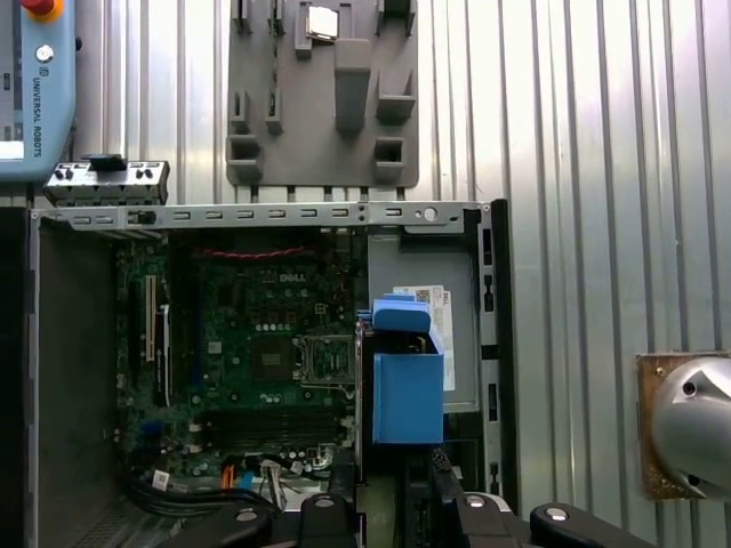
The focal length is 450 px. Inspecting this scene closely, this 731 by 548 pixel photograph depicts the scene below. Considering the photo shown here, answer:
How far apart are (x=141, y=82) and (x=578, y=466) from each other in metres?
0.637

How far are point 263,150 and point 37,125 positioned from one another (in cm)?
22.2

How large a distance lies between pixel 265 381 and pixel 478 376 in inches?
9.01

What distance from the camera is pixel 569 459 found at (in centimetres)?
49.2

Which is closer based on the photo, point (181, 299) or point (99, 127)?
point (181, 299)

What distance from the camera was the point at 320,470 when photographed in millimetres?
456

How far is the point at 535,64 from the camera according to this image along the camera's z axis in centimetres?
51.0

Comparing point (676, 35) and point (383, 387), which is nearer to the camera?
point (383, 387)

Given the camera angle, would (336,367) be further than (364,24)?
No

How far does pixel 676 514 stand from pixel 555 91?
492mm

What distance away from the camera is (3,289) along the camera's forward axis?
1.000ft

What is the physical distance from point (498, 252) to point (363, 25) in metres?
0.323

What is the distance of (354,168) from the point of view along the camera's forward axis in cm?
48.8

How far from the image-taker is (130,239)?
460 mm

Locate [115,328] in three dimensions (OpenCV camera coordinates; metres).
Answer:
(-0.258, 0.051, 0.463)

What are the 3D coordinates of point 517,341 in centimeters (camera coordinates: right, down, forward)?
(16.6, 6.9, 49.3)

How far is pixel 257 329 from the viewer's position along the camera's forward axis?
0.458m

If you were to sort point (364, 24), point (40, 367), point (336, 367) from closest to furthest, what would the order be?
point (40, 367) < point (336, 367) < point (364, 24)

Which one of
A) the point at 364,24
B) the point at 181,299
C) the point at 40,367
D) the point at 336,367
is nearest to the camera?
the point at 40,367

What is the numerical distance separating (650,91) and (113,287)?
24.80 inches

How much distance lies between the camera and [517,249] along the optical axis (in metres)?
0.497

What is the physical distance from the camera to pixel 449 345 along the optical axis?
330 millimetres

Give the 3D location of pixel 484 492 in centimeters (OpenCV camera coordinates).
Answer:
(8.6, 15.3, 32.2)
